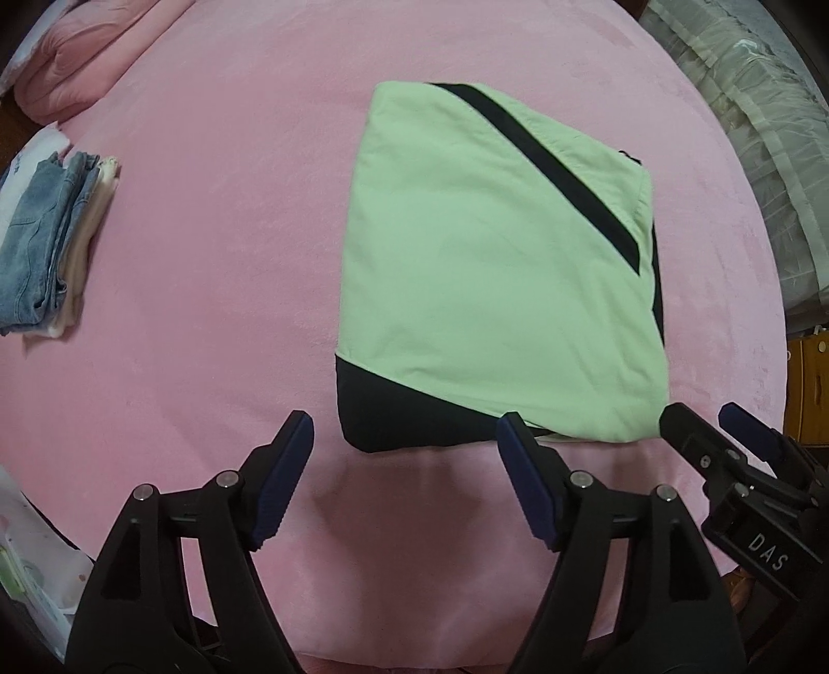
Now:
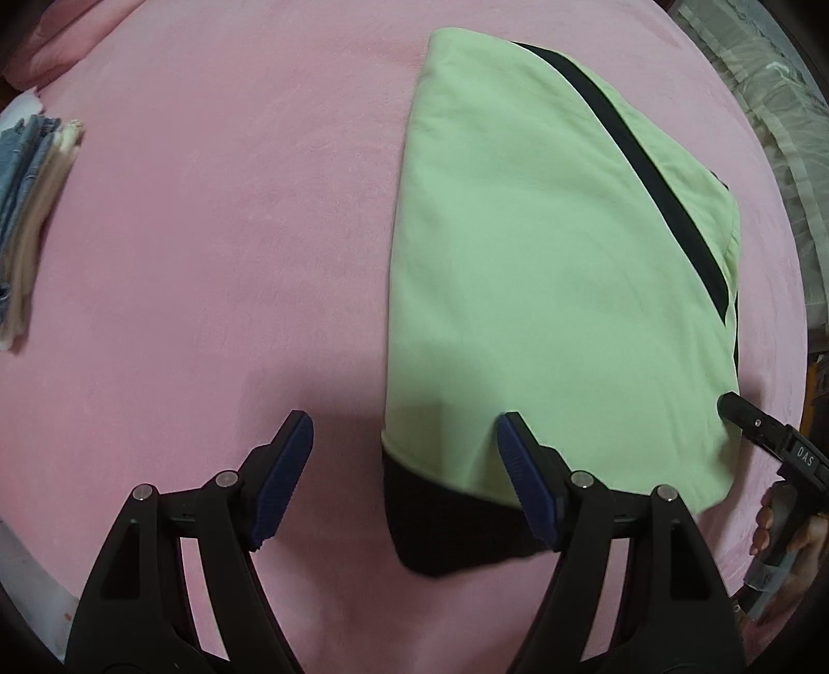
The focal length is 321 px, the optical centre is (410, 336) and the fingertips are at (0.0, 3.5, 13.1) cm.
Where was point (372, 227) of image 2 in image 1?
[335, 229]
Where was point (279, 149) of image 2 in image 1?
[277, 181]
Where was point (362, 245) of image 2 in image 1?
[329, 243]
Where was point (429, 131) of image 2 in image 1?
[364, 163]
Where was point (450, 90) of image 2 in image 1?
[379, 133]
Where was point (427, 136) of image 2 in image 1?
[363, 166]
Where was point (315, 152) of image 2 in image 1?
[301, 182]
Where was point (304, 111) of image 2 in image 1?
[293, 153]
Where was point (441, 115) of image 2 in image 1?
[372, 151]
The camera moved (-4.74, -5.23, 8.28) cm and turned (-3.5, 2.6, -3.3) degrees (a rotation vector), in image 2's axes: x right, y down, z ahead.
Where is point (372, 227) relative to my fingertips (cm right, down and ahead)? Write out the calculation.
In image 1: (335, 229)
Lens distortion: too large to triangulate
Depth: about 15.8 cm
Right of the camera: about -2.0 cm
Down from the camera: about -5.6 cm
Offset = (right, down, depth) - fingertips = (-2.0, -5.6, 15.8) - (0.0, 3.5, 13.1) = (-2.0, -9.1, 2.7) cm
Would the fingertips close on that exact spot? no
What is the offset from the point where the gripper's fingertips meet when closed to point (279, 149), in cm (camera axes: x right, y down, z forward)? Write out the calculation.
In image 1: (277, 181)
Lens distortion: too large to triangulate
Depth: about 15.9 cm
Right of the camera: about -8.0 cm
Down from the camera: about -11.4 cm
Offset = (right, down, depth) - fingertips = (-8.0, -11.4, 15.9) - (0.0, 3.5, 13.1) = (-8.0, -14.9, 2.8) cm
Would the fingertips close on that exact spot? no
